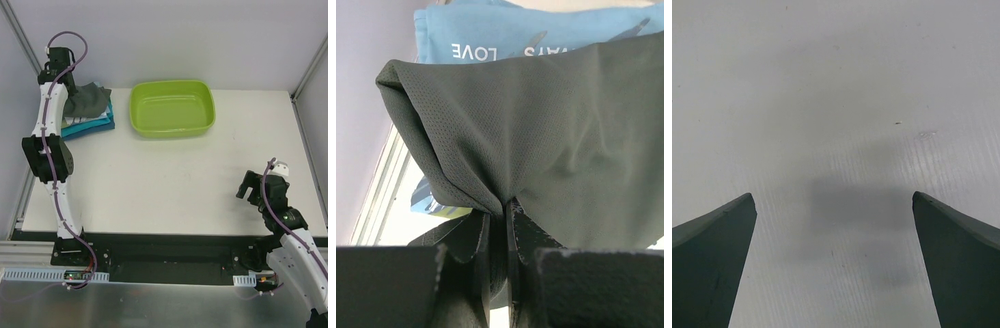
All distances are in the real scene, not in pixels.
A straight line from the spot at <372, 183> to the spot at <642, 200> would be 35.6 centimetres long.
The camera is separated from the spot at <364, 189> by 39.6 centimetres.
The spot at <372, 183> lies at roughly 39.4 centimetres from the camera.
